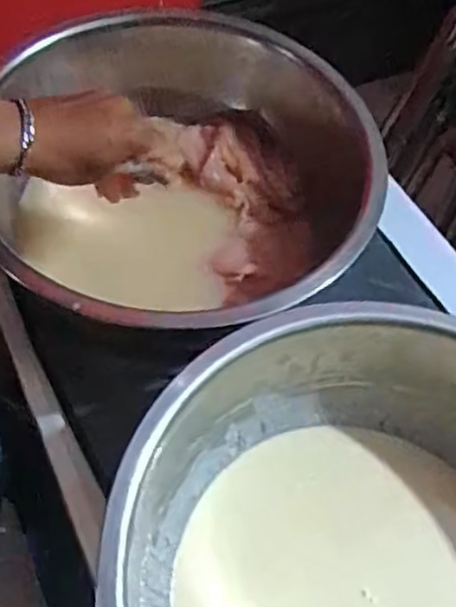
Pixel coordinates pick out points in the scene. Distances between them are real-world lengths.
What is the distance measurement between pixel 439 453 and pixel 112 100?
0.38m

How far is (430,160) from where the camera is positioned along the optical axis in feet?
3.12

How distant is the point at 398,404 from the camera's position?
578 millimetres

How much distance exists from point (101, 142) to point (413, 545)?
38.3cm

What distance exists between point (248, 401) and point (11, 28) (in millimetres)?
638

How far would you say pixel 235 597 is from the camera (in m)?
0.51

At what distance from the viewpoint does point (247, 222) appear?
26.35 inches

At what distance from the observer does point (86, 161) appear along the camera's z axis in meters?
0.51

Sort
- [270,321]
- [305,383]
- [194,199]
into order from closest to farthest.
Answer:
[270,321]
[305,383]
[194,199]

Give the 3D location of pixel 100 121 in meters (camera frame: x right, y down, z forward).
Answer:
(-0.094, -0.135, 0.499)

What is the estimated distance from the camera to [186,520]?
532 millimetres

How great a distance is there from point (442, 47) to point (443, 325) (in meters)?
0.52

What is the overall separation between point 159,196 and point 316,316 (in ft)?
0.91

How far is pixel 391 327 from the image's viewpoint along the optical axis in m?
0.52

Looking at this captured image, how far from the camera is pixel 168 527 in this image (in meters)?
0.51

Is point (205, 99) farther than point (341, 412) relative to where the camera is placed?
Yes

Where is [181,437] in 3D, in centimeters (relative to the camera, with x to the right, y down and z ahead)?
(-3.4, 9.5, 50.4)

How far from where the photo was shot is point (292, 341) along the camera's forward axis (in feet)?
1.69

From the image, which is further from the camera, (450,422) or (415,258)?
(415,258)

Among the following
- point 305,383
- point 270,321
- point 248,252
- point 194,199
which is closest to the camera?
point 270,321

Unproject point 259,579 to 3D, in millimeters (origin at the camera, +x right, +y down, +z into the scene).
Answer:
(21, 198, 523)

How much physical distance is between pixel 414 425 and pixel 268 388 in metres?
0.12

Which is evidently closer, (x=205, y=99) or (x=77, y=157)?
(x=77, y=157)
